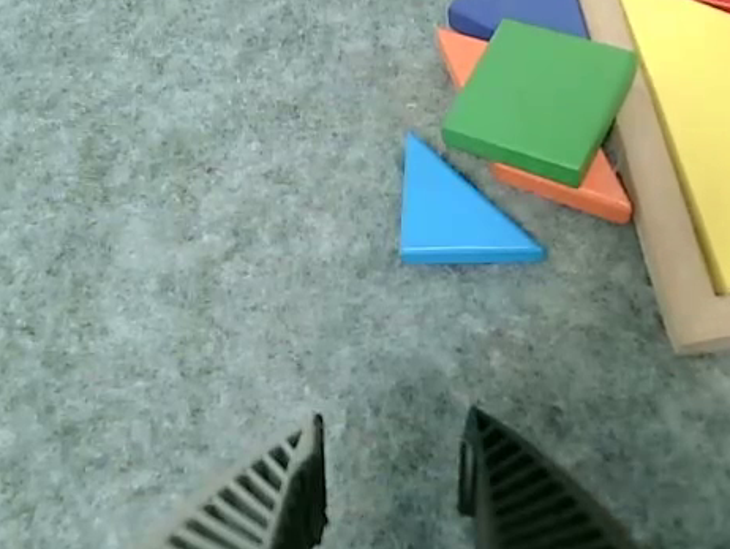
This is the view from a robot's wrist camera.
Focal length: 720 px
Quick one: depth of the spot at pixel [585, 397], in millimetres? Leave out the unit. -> 147
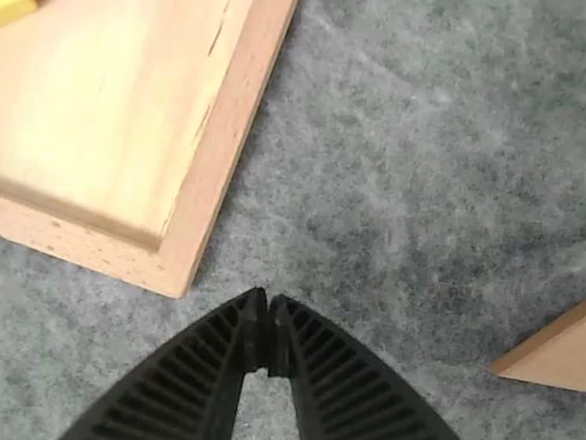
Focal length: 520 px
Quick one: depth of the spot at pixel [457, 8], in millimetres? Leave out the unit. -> 142
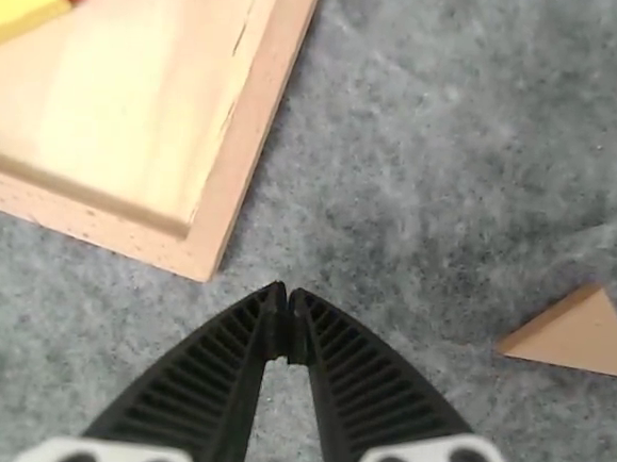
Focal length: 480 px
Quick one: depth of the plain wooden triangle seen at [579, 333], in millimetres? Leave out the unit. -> 139
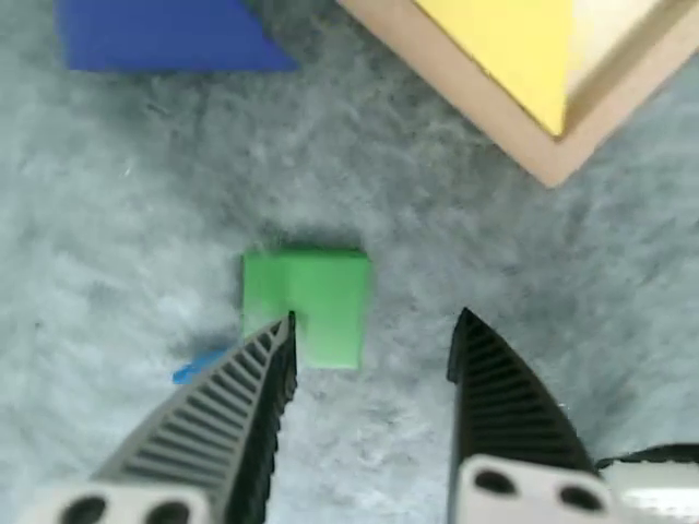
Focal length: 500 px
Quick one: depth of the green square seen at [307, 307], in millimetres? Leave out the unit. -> 150
